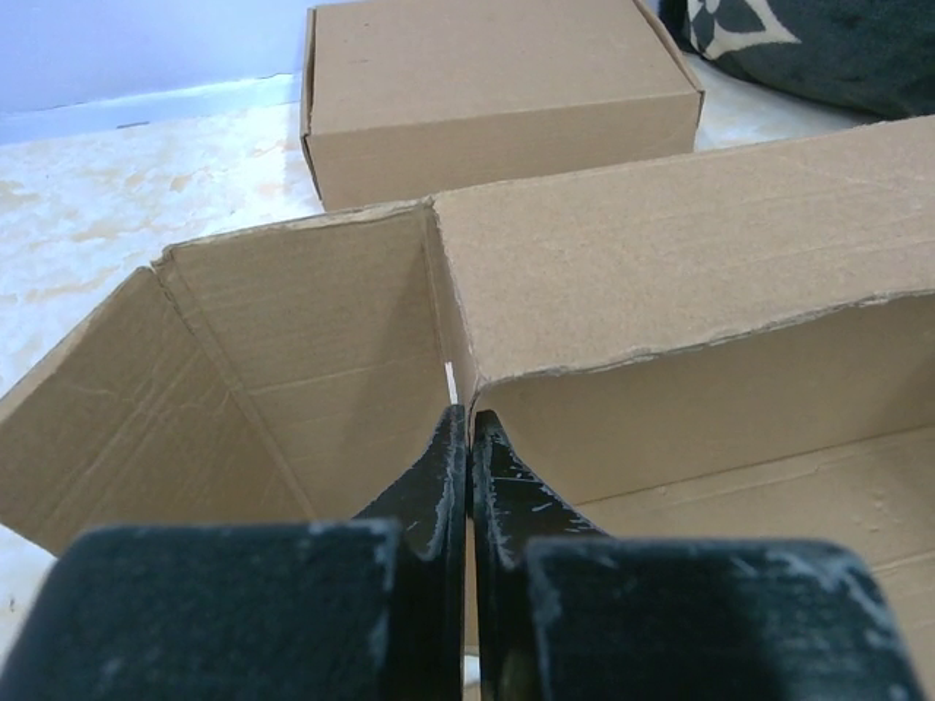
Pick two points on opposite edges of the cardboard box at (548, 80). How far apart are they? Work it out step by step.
True span ~ 26.3 cm
Edges: (301, 111), (685, 63)
Span in the image = sqrt((685 - 301)**2 + (111 - 63)**2) = 387 px
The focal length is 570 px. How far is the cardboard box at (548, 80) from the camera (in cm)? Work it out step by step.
Distance = focal length * true span / span in the image = 570 * 26.3 / 387 = 38.7 cm
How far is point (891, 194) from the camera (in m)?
0.153
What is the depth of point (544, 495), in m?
0.091
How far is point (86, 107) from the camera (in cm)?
48.8
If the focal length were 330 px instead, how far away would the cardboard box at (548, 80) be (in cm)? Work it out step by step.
Distance = focal length * true span / span in the image = 330 * 26.3 / 387 = 22.4 cm
